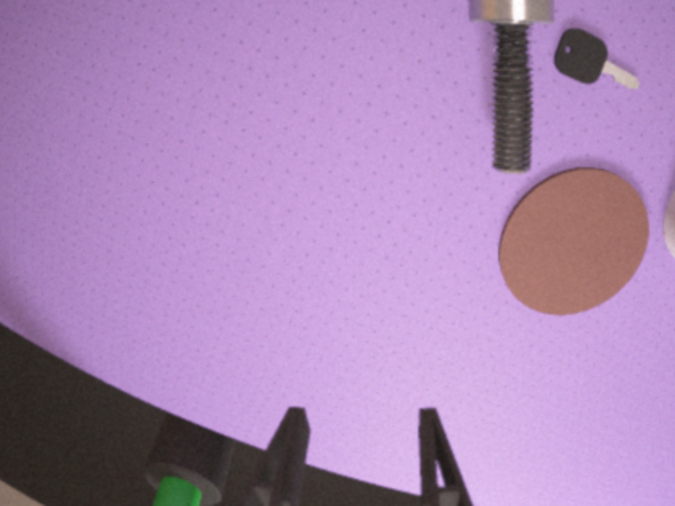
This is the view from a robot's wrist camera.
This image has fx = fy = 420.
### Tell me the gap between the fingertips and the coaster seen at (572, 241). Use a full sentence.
The gap from the gripper tips to the coaster seen at (572, 241) is around 0.18 metres.

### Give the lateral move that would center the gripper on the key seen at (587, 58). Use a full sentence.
The sideways correction needed to align the end effector with the key seen at (587, 58) is 0.11 metres right.

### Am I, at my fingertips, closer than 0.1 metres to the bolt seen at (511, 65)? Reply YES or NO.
NO

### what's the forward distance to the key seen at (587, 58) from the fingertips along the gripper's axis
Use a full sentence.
To be level with the key seen at (587, 58), the gripper must still advance 0.14 metres.

